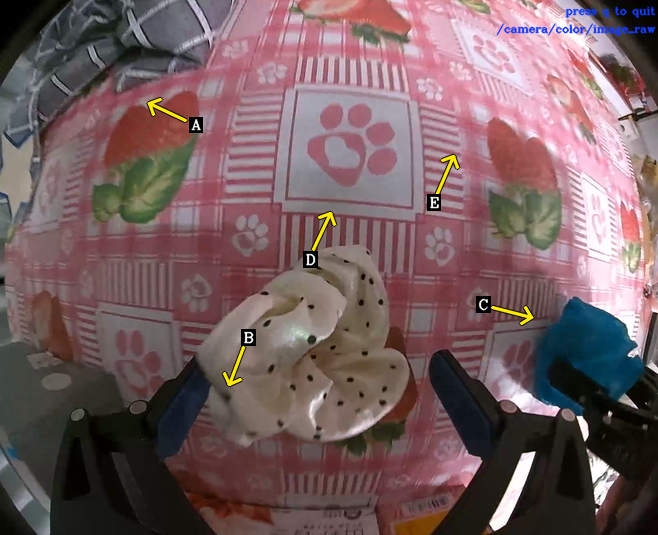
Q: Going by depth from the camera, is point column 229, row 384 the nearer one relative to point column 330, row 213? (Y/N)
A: Y
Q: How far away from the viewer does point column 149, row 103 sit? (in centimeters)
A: Point column 149, row 103 sits about 10.4 cm away.
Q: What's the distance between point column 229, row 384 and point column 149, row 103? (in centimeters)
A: That's roughly 17.3 cm.
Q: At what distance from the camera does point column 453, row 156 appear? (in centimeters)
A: 11.3 cm from the camera.
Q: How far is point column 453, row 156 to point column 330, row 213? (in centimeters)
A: That's roughly 7.8 cm.
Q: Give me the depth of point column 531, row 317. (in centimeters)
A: Its depth is about 12.3 cm.
